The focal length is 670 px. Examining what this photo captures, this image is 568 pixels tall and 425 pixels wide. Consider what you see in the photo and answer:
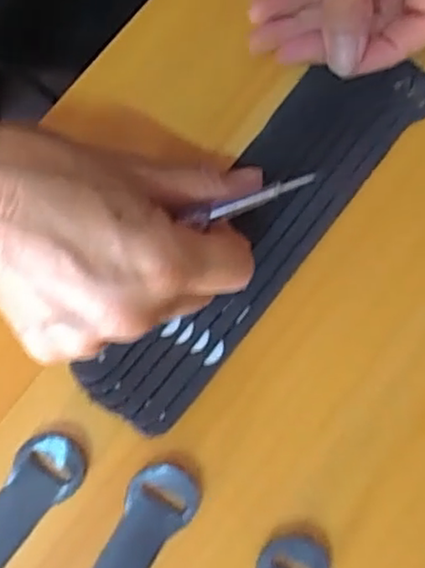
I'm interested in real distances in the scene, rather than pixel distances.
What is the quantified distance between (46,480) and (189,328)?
8.3 centimetres

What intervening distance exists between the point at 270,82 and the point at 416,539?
20.3cm

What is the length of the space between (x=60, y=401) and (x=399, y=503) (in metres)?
0.142

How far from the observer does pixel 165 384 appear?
276 mm

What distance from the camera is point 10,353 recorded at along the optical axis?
0.282m

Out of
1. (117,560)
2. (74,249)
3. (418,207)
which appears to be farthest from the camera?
(418,207)

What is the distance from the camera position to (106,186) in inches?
8.95

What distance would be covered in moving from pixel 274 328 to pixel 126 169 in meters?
0.097

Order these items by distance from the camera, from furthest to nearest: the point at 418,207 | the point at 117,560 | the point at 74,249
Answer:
the point at 418,207 > the point at 117,560 > the point at 74,249

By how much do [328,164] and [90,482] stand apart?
16.7 cm

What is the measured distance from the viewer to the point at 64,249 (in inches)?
8.75

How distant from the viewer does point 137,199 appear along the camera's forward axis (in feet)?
0.765

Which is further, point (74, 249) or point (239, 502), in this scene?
point (239, 502)

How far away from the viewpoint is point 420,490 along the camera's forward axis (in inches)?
10.97

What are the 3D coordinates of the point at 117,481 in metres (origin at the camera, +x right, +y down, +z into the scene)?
(-0.038, 0.078, 0.272)

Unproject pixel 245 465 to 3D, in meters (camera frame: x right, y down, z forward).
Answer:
(0.013, 0.073, 0.278)

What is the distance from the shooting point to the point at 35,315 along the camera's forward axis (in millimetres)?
236

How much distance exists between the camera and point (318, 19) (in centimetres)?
29.7

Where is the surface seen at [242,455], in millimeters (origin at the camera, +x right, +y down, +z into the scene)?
(12, 69, 279)

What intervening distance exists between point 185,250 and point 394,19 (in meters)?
0.151

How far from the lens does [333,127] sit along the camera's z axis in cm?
29.8
